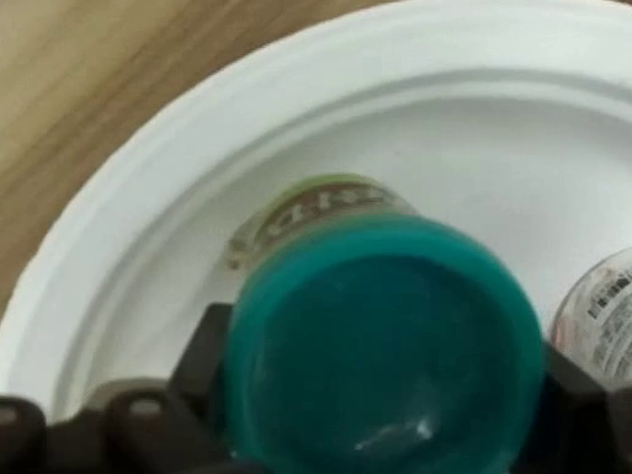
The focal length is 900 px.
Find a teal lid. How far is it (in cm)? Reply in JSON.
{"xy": [384, 351], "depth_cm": 15.4}
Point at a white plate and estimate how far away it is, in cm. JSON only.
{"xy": [571, 123], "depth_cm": 19.9}
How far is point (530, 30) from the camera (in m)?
0.181
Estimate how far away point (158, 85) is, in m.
0.195
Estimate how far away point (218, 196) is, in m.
0.195
